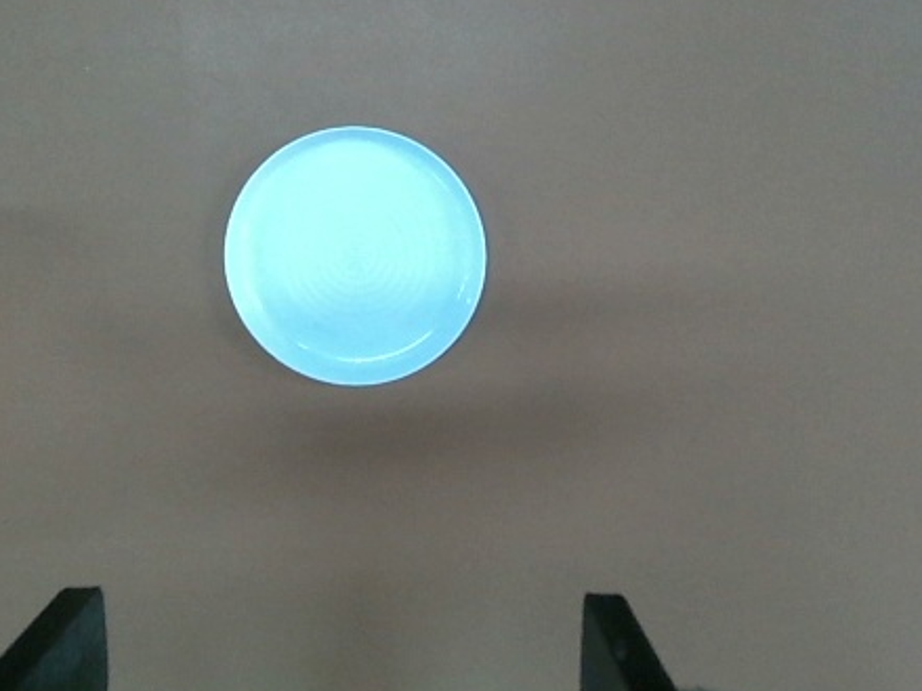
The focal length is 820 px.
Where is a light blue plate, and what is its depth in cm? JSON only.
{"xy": [355, 238], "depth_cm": 58.3}
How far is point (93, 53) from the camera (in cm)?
55.7
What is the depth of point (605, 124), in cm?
57.7
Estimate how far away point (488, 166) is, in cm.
58.1
